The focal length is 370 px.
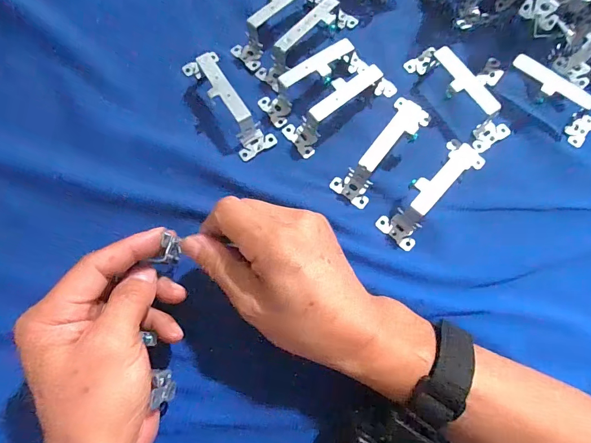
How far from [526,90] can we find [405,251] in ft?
0.607

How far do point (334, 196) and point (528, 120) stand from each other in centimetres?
18.5

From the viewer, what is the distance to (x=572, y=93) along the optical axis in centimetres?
30.1

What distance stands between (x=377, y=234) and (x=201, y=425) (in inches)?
7.43

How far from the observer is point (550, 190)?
30.9 centimetres

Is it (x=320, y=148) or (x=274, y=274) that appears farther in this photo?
(x=320, y=148)

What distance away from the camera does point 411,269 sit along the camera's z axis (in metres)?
0.285

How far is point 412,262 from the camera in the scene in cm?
28.7

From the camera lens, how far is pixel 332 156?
1.022 ft

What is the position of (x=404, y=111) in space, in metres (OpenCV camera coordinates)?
(0.086, -0.087, 0.293)

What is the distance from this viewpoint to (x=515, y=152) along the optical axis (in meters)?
0.315

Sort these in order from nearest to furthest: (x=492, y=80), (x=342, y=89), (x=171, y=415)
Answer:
(x=171, y=415) < (x=342, y=89) < (x=492, y=80)

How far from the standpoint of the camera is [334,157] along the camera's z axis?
1.023 ft

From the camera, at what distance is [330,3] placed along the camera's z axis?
1.045ft

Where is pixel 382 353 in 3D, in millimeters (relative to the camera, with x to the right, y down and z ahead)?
(50, 76, 215)

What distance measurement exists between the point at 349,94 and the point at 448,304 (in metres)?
0.179

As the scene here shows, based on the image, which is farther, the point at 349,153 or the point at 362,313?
the point at 349,153

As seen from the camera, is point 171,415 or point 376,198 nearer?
point 171,415

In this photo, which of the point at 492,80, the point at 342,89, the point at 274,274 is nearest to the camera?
the point at 274,274

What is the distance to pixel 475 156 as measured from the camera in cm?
31.2

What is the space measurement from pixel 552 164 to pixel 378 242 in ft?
0.548

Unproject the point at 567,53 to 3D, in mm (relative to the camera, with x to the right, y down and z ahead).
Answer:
(230, -142, 315)

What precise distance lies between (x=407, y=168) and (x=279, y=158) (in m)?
0.105
